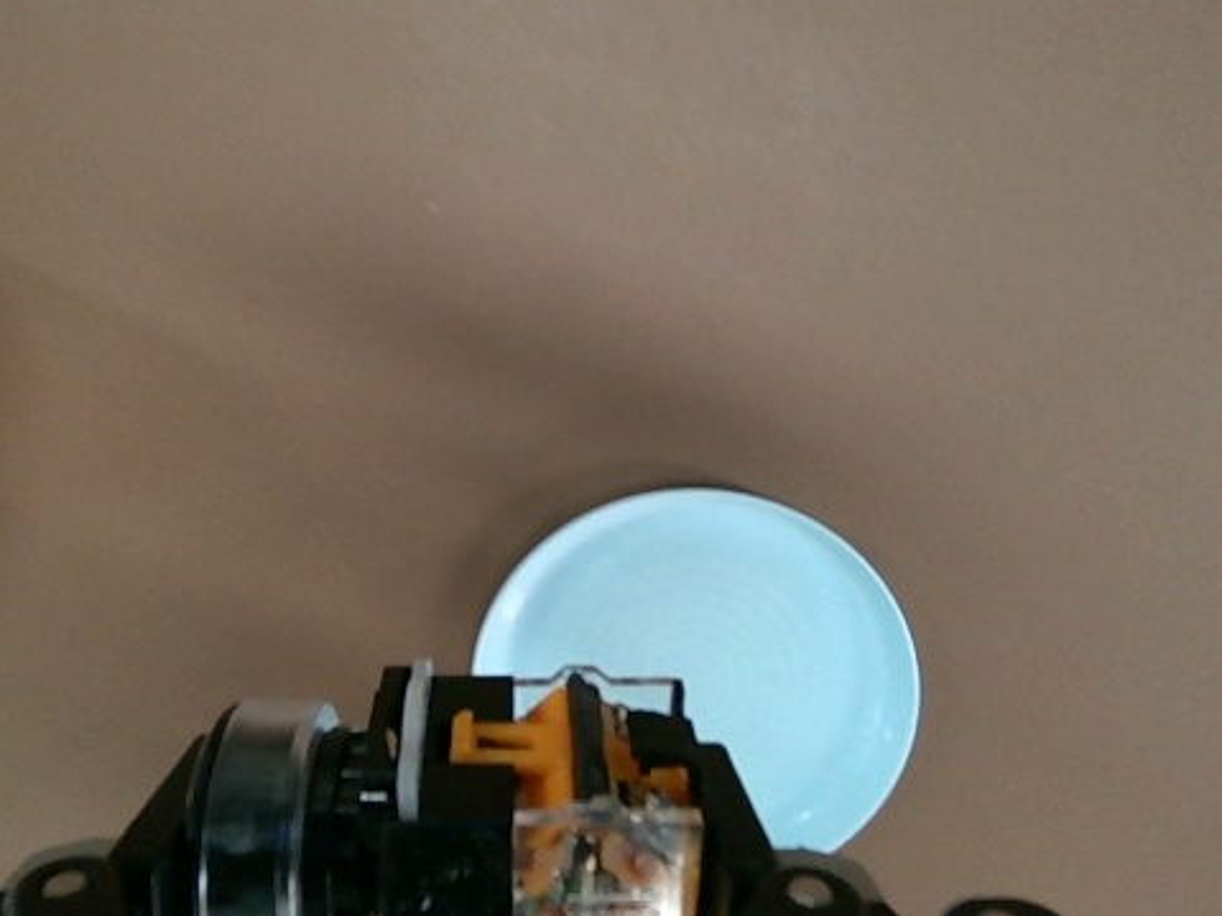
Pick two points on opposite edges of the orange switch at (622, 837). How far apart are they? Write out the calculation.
True span ≈ 2.4 cm
Edges: (517, 869), (700, 814)
Span in the image = √((700 − 517)² + (869 − 814)²) = 191 px
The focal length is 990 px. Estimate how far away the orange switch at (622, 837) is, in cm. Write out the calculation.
Depth = focal length × true span / span in the image = 990 × 2.4 / 191 = 12.4 cm
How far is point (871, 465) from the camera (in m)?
0.402
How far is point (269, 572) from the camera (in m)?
0.433
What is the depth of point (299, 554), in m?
0.430
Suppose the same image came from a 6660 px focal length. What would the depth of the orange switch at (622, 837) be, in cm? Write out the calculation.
Depth = focal length × true span / span in the image = 6660 × 2.4 / 191 = 83.7 cm
